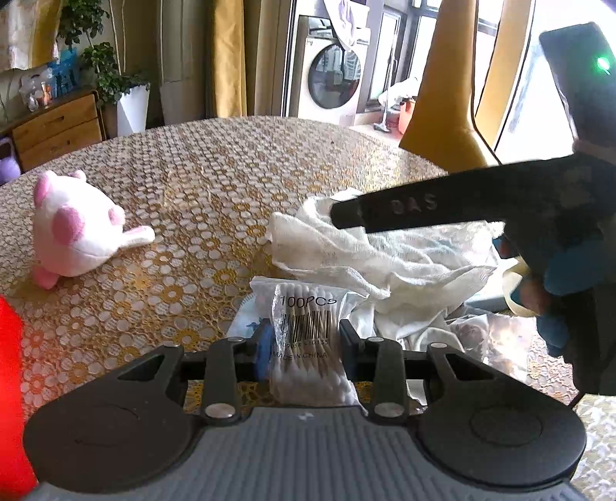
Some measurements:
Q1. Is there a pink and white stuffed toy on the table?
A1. Yes, on the left

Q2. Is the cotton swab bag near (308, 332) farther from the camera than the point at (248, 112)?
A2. nope

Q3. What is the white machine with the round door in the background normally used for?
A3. Washing or drying clothes

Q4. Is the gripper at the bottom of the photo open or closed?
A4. Partly open, around a clear packet

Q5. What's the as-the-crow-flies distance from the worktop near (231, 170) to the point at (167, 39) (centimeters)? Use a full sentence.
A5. The segment joining the worktop near (231, 170) and the point at (167, 39) has a length of 139.3 centimeters.

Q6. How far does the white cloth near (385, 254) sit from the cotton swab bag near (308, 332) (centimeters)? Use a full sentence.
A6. The vector from the cotton swab bag near (308, 332) to the white cloth near (385, 254) has a length of 10.7 centimeters.

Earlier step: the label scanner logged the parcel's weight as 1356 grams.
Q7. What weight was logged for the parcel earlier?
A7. 1356 grams

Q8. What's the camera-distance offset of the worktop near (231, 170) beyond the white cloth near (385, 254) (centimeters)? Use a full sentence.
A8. The worktop near (231, 170) is more remote from the camera than the white cloth near (385, 254) by 15.8 centimeters.

